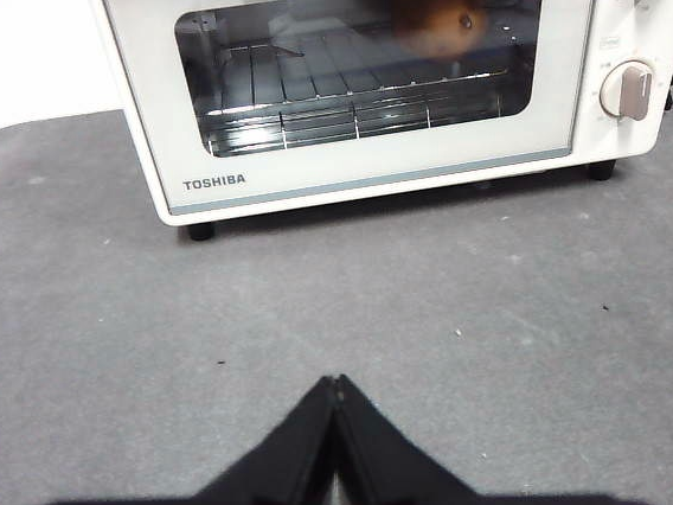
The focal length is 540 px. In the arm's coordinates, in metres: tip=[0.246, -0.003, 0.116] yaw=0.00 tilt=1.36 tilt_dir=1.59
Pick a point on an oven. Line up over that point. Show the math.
Oven: at (507, 94)
Spot straight below the gripper: below the picture
Gap right in the picture ≈ 0.116 m
Gap up in the picture ≈ 0.287 m
Picture right, in the arm's axes = (cos(yaw), sin(yaw)) = (cos(0.00), sin(0.00)) = (1.000, 0.000)
Picture up, in the arm's axes = (-sin(yaw), cos(yaw)) = (0.000, 1.000)
Move = gap right × picture right + gap up × picture up = 0.116 × (1.000, 0.000) + 0.287 × (0.000, 1.000) = (0.116, 0.287) m
New position = tip + move = (0.246, -0.003) + (0.116, 0.287) = (0.362, 0.284) m
Length of the move = √(0.116² + 0.287²) = 0.310 m
Already lined up (within 0.02 m)? 0.310 ≥ 0.02, so no
